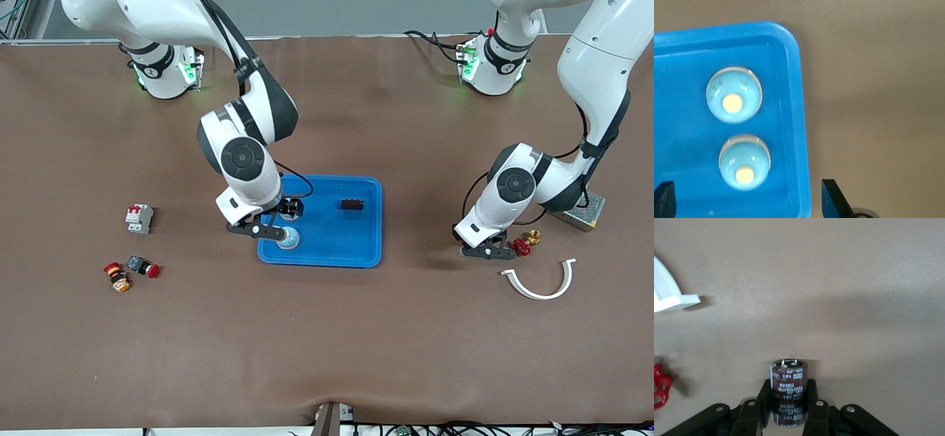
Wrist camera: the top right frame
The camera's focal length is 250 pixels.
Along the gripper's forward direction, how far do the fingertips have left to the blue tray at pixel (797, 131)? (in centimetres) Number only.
12.0
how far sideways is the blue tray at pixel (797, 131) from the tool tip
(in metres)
right by 0.049
